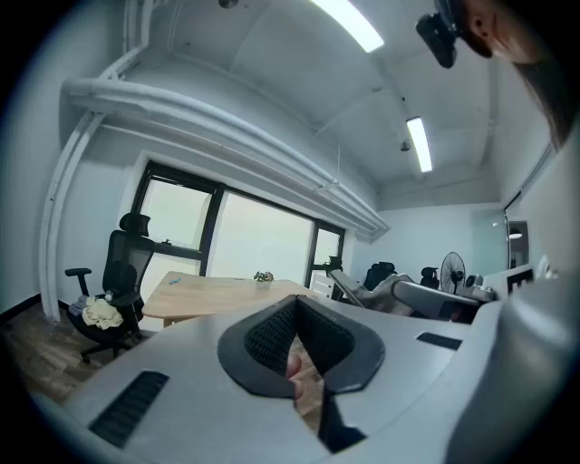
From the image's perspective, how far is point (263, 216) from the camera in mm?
1950

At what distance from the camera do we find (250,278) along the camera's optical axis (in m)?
1.817

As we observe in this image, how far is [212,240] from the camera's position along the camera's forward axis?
5.010 ft

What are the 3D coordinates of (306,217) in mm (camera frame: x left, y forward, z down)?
(-258, 2377, -236)

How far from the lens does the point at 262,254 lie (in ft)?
6.330

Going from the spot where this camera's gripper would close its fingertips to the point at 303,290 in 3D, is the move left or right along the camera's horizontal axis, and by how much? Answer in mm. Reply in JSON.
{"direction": "right", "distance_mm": 111}

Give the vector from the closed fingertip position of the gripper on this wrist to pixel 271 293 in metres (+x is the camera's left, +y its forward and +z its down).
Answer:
(0.191, 1.032, 0.505)

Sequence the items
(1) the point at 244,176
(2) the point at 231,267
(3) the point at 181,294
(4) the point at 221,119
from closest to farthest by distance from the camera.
(3) the point at 181,294, (4) the point at 221,119, (1) the point at 244,176, (2) the point at 231,267

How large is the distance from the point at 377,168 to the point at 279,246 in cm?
287.5

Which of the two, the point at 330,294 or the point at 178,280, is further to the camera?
the point at 330,294

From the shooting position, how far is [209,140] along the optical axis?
0.999m

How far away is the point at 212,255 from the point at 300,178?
1418mm

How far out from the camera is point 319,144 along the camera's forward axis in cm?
203.1

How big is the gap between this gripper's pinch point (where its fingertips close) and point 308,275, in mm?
2361

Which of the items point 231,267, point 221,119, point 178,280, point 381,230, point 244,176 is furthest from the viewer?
point 381,230

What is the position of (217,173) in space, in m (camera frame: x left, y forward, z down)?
(0.774, 1.266, -0.596)

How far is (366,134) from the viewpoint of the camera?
1.972 meters

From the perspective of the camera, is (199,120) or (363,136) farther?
(363,136)

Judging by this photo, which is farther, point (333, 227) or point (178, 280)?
point (333, 227)

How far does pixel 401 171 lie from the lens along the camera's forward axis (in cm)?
258.6

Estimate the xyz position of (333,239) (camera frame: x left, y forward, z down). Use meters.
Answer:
(-0.878, 2.855, 0.199)

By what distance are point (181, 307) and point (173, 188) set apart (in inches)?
52.62

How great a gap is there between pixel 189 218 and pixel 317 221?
199.0 cm

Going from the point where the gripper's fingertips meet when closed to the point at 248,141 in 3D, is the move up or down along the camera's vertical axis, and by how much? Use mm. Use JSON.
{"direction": "up", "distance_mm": 867}

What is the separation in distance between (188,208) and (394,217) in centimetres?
406.8

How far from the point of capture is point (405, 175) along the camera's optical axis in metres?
2.656

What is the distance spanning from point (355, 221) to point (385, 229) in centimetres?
103.2
